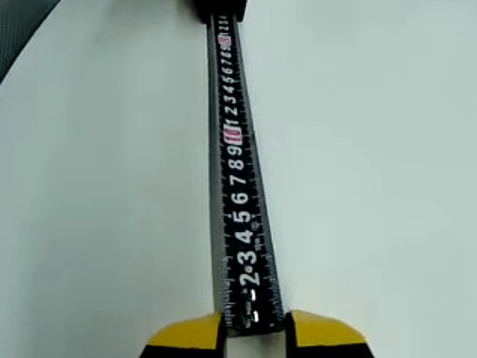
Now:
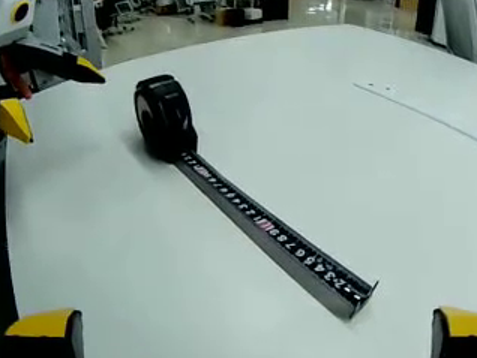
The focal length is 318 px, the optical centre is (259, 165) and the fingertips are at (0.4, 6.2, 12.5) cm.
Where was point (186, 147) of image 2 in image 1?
[230, 10]
